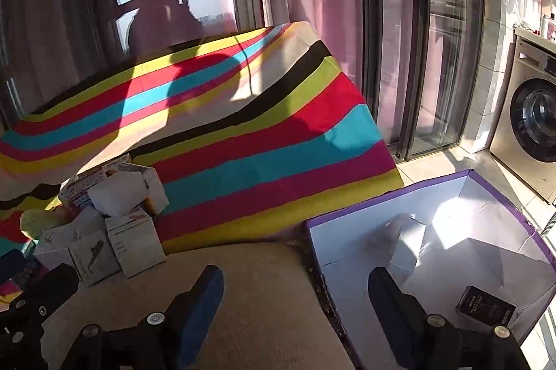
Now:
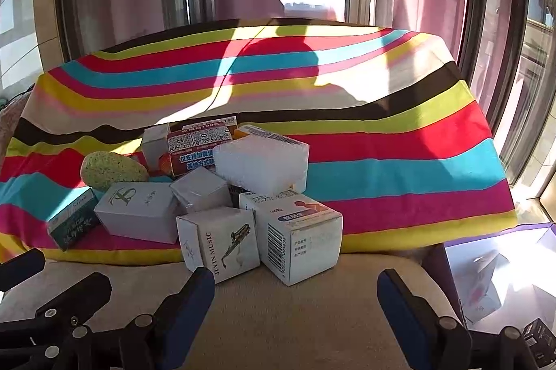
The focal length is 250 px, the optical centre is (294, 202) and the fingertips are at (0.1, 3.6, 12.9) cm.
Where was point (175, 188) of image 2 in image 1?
[72, 225]
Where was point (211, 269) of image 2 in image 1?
[82, 275]
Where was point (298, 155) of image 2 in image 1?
[140, 180]
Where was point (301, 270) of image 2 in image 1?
[132, 265]
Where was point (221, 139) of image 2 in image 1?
[97, 181]
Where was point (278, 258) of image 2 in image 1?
[120, 260]
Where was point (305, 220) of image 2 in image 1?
[122, 228]
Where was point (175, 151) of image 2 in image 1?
[70, 198]
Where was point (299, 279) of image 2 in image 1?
[134, 272]
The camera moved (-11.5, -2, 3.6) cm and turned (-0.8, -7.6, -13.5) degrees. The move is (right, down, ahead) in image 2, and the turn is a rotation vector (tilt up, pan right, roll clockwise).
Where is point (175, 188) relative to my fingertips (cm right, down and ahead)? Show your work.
In image 1: (72, 225)
Lens distortion: too large to triangulate
Estimated depth ≈ 18.3 cm
Right of the camera ≈ -9.4 cm
Down from the camera ≈ -1.1 cm
From the fingertips = (right, down, depth) - fingertips = (-9.4, -1.1, 18.3) - (0.1, 3.6, 12.9) = (-9.5, -4.7, 5.4) cm
If I closed now, would that point be between the fingertips? no
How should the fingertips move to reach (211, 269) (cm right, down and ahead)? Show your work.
In image 1: (82, 275)
Lens distortion: too large to triangulate
Estimated depth ≈ 14.6 cm
Right of the camera ≈ -5.2 cm
Down from the camera ≈ 4.2 cm
From the fingertips = (right, down, depth) - fingertips = (-5.2, 4.2, 14.6) - (0.1, 3.6, 12.9) = (-5.3, 0.6, 1.7) cm
If I closed now, would that point be between the fingertips? no
